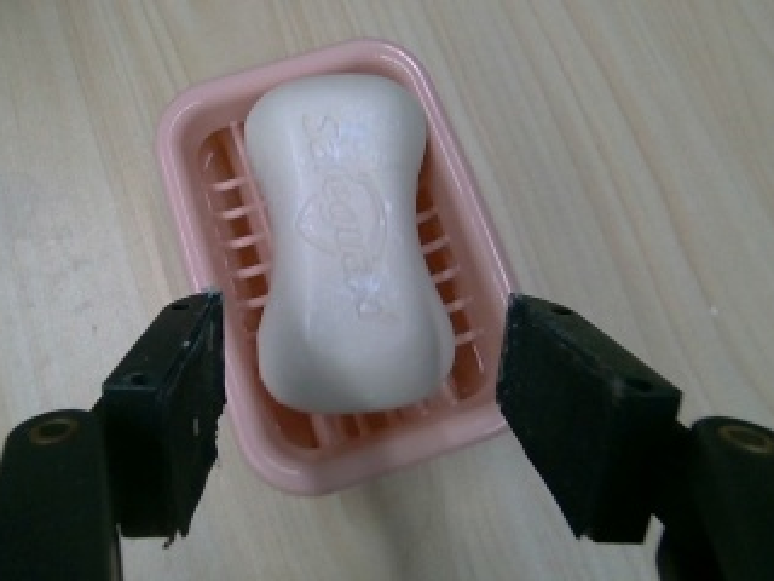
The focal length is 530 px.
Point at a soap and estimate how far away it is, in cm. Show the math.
Location: (349, 243)
Edge pixels: (338, 76), (359, 412)
Span in pixels = √((359 - 338)² + (412 - 76)²) = 337 px
Physical span ≈ 8.8 cm
Depth = focal length × physical span / span in pixels = 530 × 8.8 / 337 = 13.8 cm
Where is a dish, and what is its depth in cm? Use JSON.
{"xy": [185, 134], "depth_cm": 15.3}
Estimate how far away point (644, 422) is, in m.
0.067
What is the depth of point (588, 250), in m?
0.180
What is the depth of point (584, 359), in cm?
7.5
